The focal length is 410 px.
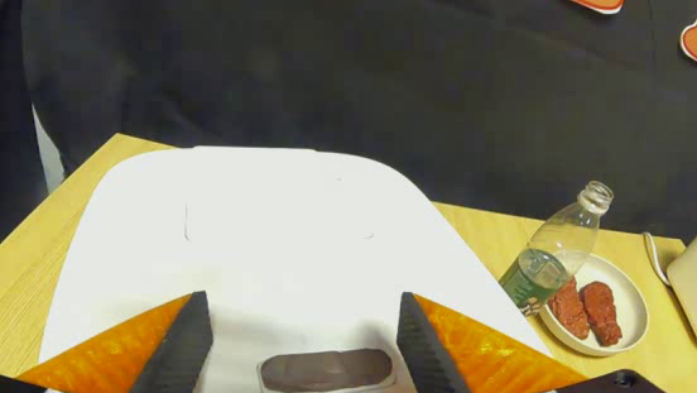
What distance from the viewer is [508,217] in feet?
1.966

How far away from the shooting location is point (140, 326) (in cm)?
12.0

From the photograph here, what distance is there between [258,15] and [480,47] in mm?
322

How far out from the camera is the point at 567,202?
2.178ft

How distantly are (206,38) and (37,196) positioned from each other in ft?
2.196

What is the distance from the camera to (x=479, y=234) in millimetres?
553

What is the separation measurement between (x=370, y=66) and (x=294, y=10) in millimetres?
141

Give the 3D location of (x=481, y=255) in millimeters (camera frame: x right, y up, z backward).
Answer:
(177, -93, -515)

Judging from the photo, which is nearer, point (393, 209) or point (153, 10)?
point (393, 209)

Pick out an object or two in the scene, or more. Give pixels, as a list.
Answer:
- dark oval button (328, 369)
- white rice cooker (251, 244)

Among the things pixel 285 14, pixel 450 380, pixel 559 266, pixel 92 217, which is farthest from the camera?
pixel 285 14

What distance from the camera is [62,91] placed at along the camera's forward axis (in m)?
0.664

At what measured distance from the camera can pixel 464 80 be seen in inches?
21.25

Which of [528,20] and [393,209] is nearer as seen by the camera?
[393,209]

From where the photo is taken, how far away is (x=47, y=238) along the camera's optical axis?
1.321 feet

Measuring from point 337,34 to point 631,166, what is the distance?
0.576m

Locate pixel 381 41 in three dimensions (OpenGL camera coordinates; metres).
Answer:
(0.050, 0.240, -0.516)

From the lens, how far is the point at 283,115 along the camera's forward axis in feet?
2.028
